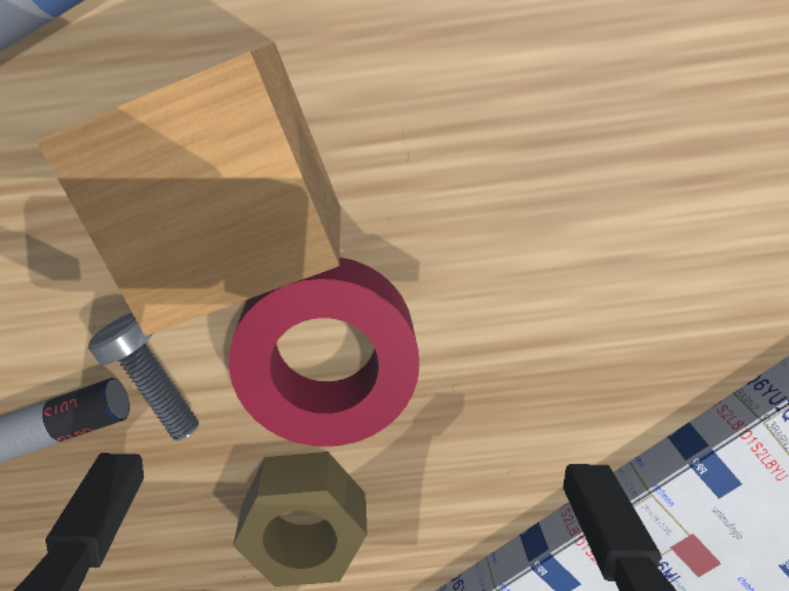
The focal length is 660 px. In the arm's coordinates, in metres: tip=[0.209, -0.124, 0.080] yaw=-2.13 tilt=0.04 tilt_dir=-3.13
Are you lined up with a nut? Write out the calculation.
Nut: at (301, 543)
Spot straight below the gripper: (350, 327)
Error right in the picture ≈ -0.016 m
Error up in the picture ≈ -0.080 m
Picture right, in the arm's axes = (cos(yaw), sin(yaw)) = (cos(-2.13), sin(-2.13)) = (-0.531, -0.848)
Picture up, in the arm's axes = (-sin(yaw), cos(yaw)) = (0.848, -0.531)
Move = error right × picture right + error up × picture up = -0.016 × (-0.531, -0.848) + (-0.080) × (0.848, -0.531) = (-0.059, 0.056) m
Target = tip + move = (0.209, -0.124) + (-0.059, 0.056) = (0.150, -0.068) m
Distance to move = √((-0.059)² + 0.056²) = 0.081 m
Lined up (within 0.02 m)? 0.081 ≥ 0.02, so no
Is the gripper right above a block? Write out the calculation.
Block: at (202, 191)
Spot straight below the gripper: (350, 327)
Error right in the picture ≈ -0.033 m
Error up in the picture ≈ 0.056 m
Picture right, in the arm's axes = (cos(yaw), sin(yaw)) = (cos(-2.13), sin(-2.13)) = (-0.531, -0.848)
Picture up, in the arm's axes = (-sin(yaw), cos(yaw)) = (0.848, -0.531)
Move = error right × picture right + error up × picture up = -0.033 × (-0.531, -0.848) + 0.056 × (0.848, -0.531) = (0.065, -0.002) m
Target = tip + move = (0.209, -0.124) + (0.065, -0.002) = (0.274, -0.126) m
Distance to move = √(0.065² + (-0.002)²) = 0.065 m
Lined up (within 0.02 m)? 0.065 ≥ 0.02, so no
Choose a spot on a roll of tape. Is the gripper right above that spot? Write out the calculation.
Roll of tape: at (326, 401)
Spot straight below the gripper: (350, 327)
Error right in the picture ≈ -0.007 m
Error up in the picture ≈ -0.020 m
Picture right, in the arm's axes = (cos(yaw), sin(yaw)) = (cos(-2.13), sin(-2.13)) = (-0.531, -0.848)
Picture up, in the arm's axes = (-sin(yaw), cos(yaw)) = (0.848, -0.531)
Move = error right × picture right + error up × picture up = -0.007 × (-0.531, -0.848) + (-0.020) × (0.848, -0.531) = (-0.013, 0.017) m
Target = tip + move = (0.209, -0.124) + (-0.013, 0.017) = (0.196, -0.107) m
Distance to move = √((-0.013)² + 0.017²) = 0.021 m
Lined up (within 0.02 m)? 0.021 ≥ 0.02, so no
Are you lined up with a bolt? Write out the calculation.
Bolt: at (145, 373)
Spot straight below the gripper: (350, 327)
Error right in the picture ≈ -0.062 m
Error up in the picture ≈ -0.010 m
Picture right, in the arm's axes = (cos(yaw), sin(yaw)) = (cos(-2.13), sin(-2.13)) = (-0.531, -0.848)
Picture up, in the arm's axes = (-sin(yaw), cos(yaw)) = (0.848, -0.531)
Move = error right × picture right + error up × picture up = -0.062 × (-0.531, -0.848) + (-0.010) × (0.848, -0.531) = (0.024, 0.058) m
Target = tip + move = (0.209, -0.124) + (0.024, 0.058) = (0.233, -0.066) m
Distance to move = √(0.024² + 0.058²) = 0.063 m
Lined up (within 0.02 m)? 0.063 ≥ 0.02, so no
